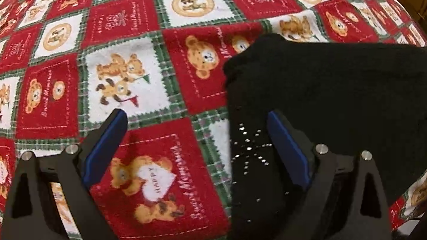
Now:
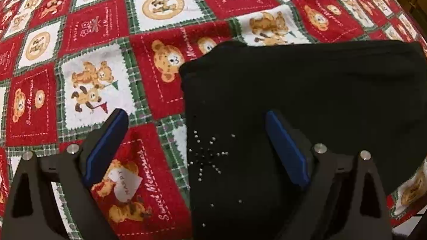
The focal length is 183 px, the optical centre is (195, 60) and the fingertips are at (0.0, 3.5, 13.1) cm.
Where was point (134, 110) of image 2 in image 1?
[168, 104]
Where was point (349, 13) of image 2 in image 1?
[365, 21]
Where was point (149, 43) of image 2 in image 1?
[183, 38]
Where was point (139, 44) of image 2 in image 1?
[173, 39]
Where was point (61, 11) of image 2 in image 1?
[83, 4]
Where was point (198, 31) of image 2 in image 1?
[232, 29]
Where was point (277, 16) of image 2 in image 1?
[303, 20]
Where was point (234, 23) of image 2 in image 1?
[266, 24]
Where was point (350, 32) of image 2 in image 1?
[367, 38]
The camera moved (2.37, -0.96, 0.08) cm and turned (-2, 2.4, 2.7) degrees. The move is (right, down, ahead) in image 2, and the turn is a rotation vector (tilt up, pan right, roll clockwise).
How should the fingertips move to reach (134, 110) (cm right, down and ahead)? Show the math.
Match in image 1: (168, 104)
Lens distortion: too large to triangulate
Depth by eye ≈ 13.8 cm
Right of the camera ≈ -4.9 cm
Down from the camera ≈ 4.0 cm
From the fingertips = (right, down, depth) − fingertips = (-4.9, 4.0, 13.8) − (0.0, 3.5, 13.1) = (-4.9, 0.5, 0.7) cm
Between the fingers? maybe
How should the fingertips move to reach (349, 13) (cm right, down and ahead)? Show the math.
Match in image 1: (365, 21)
Lens distortion: too large to triangulate
Depth by eye ≈ 19.7 cm
Right of the camera ≈ 23.4 cm
Down from the camera ≈ -7.2 cm
From the fingertips = (right, down, depth) − fingertips = (23.4, -7.2, 19.7) − (0.0, 3.5, 13.1) = (23.4, -10.7, 6.6) cm
Between the fingers? no
